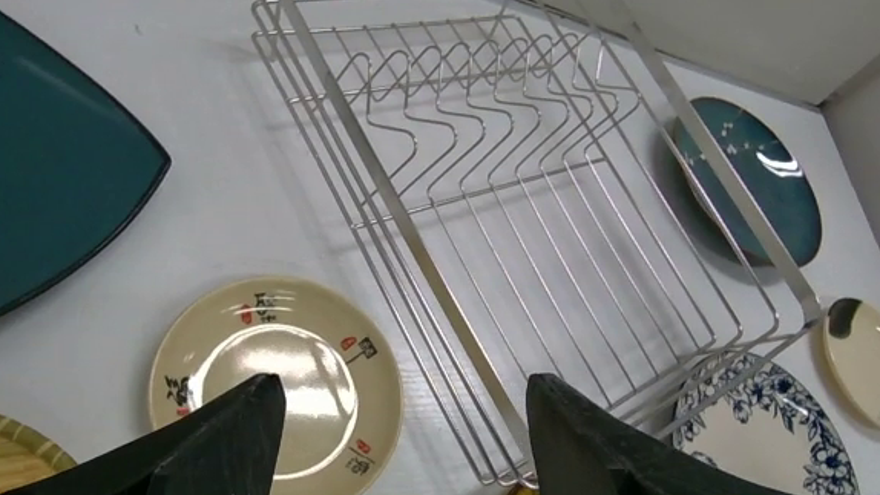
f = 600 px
Left or right: which way does the small cream plate at pixel 284,325 travel to reach the teal square plate at pixel 45,167 in this shot? left
To reach the small cream plate at pixel 284,325, which vertical direction in the picture must the teal square plate at pixel 45,167 travel? down
Does a forward move of 300 mm take the gripper's fingertips past the small cream plate at pixel 284,325? Yes
